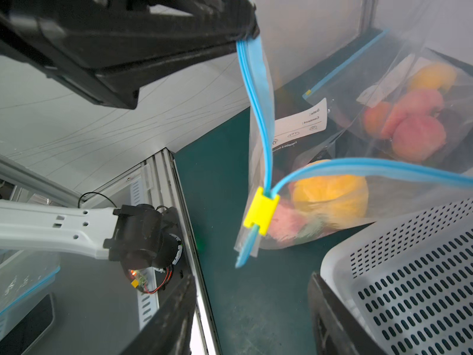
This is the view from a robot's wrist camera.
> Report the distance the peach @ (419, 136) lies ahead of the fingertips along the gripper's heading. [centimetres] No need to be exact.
about 27 cm
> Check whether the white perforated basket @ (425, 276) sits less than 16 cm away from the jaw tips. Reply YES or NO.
NO
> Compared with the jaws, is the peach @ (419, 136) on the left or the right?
right
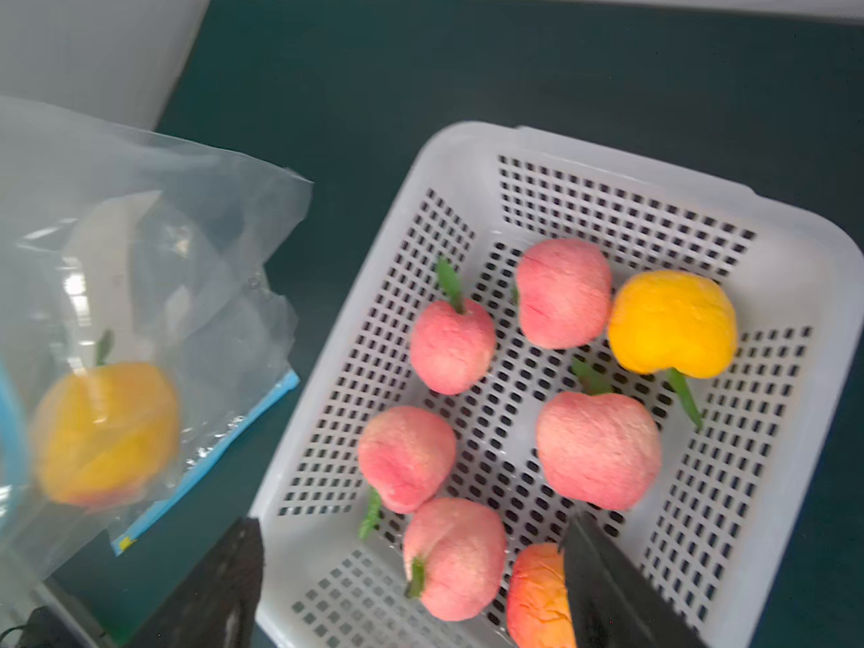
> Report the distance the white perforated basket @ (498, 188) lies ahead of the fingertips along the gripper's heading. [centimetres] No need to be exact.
about 28 cm
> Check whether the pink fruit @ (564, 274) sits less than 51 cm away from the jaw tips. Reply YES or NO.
YES
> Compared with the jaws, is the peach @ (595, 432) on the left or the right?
right
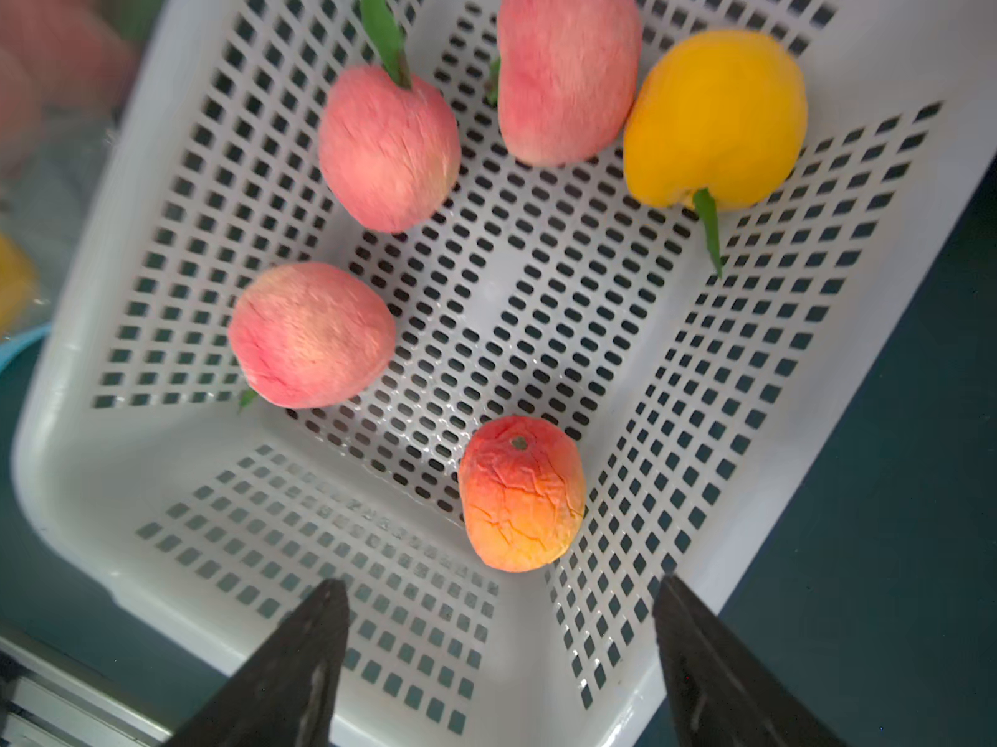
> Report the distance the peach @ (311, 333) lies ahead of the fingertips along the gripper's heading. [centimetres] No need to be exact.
about 11 cm
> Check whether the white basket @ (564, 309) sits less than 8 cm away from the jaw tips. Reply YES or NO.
NO
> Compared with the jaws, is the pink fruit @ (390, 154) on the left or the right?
left
